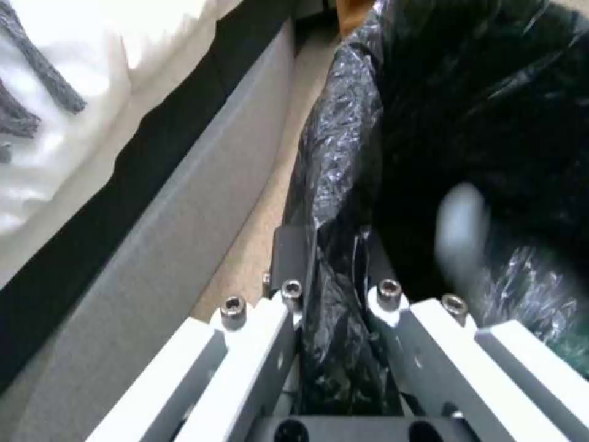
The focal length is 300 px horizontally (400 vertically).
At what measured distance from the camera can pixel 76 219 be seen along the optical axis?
36.7 cm

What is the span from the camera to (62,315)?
364 millimetres

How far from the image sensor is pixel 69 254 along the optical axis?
36.3cm

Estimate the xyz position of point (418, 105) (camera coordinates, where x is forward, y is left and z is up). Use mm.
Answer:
(167, -70, 48)

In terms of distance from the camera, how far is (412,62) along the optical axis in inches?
5.91

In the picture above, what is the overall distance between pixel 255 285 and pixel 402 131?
0.436 m

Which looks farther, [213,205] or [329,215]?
[213,205]

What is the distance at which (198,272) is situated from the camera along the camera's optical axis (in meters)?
0.565

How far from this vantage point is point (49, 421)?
364 millimetres

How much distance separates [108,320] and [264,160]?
43.9 cm

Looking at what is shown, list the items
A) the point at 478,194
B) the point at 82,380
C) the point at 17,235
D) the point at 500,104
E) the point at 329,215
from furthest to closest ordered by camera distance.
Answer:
the point at 82,380 → the point at 17,235 → the point at 478,194 → the point at 500,104 → the point at 329,215

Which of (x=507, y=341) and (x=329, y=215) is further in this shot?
(x=329, y=215)

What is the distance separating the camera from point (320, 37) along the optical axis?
1.328 metres

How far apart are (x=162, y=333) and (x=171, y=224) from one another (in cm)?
13.9

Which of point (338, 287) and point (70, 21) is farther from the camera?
point (70, 21)

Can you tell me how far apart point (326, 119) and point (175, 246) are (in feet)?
1.491

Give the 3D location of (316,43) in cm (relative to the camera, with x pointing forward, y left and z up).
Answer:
(129.3, -9.8, 57.0)

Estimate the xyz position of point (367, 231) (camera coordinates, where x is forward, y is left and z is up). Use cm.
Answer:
(11.1, -2.7, -0.3)

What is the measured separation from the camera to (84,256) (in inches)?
15.03

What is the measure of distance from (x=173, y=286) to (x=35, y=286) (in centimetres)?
20.5

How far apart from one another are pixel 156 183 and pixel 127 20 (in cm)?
18.9

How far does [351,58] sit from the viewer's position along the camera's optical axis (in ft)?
0.412

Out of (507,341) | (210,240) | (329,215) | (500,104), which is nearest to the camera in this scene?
(507,341)
